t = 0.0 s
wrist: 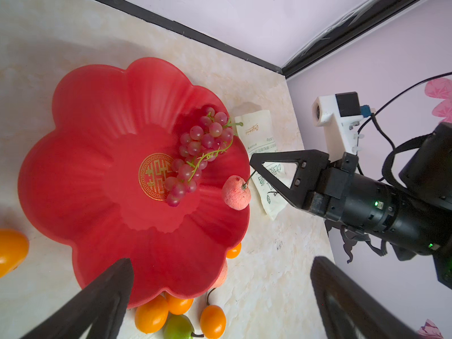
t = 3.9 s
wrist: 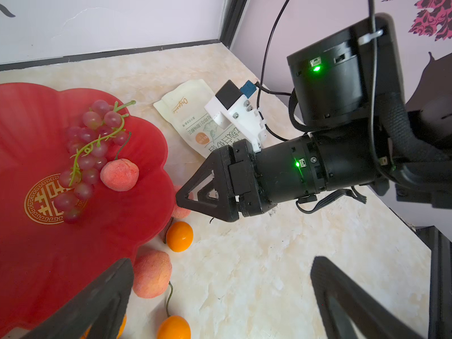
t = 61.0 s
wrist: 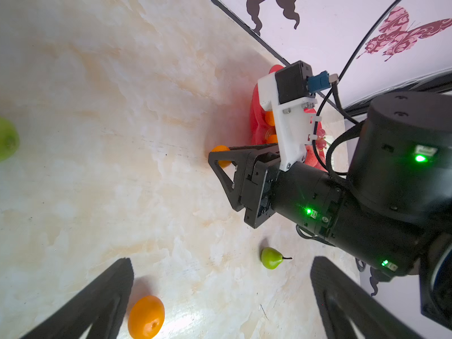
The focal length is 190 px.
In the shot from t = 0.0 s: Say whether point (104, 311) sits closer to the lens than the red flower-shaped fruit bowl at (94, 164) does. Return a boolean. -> True
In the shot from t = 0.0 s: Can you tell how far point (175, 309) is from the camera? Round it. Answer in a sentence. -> That's 0.21 m.
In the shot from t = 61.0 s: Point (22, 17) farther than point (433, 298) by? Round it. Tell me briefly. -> About 0.02 m.
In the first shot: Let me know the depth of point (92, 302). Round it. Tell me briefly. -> Close to 0.07 m.
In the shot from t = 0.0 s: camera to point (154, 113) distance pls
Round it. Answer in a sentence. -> That's 0.25 m.
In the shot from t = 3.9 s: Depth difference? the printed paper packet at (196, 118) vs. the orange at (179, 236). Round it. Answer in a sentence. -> The printed paper packet at (196, 118) is 0.12 m farther back.
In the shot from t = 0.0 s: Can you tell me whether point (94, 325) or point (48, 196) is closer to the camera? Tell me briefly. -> Point (94, 325), by the look of it.
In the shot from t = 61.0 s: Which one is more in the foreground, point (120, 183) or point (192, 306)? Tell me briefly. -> Point (120, 183), by the look of it.
